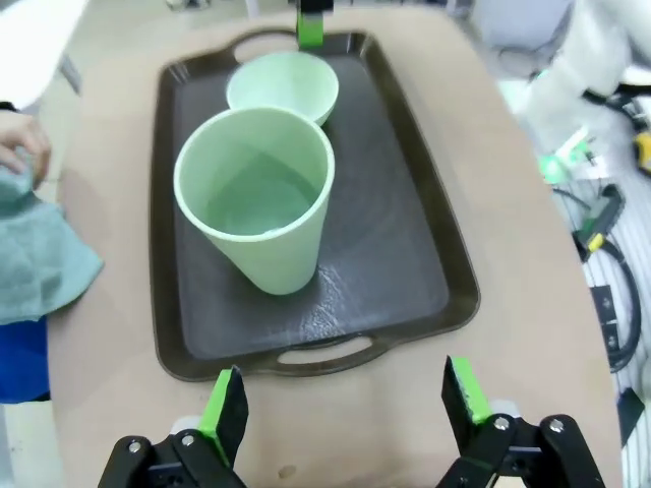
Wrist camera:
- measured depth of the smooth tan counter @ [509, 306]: 33.3 cm.
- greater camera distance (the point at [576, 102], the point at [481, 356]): The point at [576, 102].
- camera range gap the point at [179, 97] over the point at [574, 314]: 9.1 cm.
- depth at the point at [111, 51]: 182.3 cm.
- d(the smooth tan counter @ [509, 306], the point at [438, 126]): 22.4 cm.
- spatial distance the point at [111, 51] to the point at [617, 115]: 255.1 cm.
